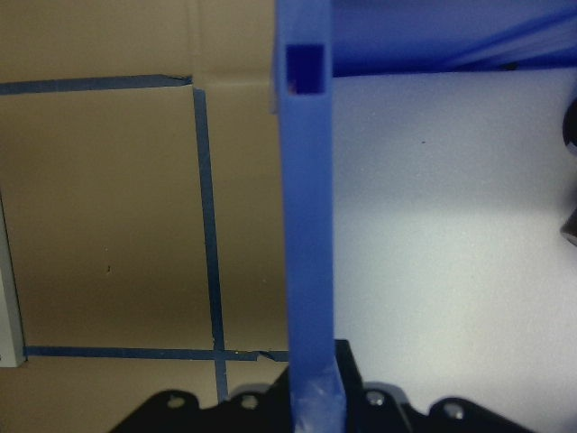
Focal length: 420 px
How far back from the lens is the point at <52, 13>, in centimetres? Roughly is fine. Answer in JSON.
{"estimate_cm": 34}

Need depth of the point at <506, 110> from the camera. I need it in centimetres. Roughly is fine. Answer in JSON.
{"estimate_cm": 30}

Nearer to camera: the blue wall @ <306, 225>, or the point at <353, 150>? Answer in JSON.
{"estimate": "blue wall @ <306, 225>"}

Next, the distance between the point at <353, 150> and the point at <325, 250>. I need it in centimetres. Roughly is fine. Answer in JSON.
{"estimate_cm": 22}

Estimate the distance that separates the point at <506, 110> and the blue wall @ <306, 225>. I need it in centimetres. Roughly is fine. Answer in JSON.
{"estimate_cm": 26}

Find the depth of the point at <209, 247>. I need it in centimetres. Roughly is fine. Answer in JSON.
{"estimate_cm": 36}

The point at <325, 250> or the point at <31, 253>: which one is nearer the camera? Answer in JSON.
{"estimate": "point at <325, 250>"}

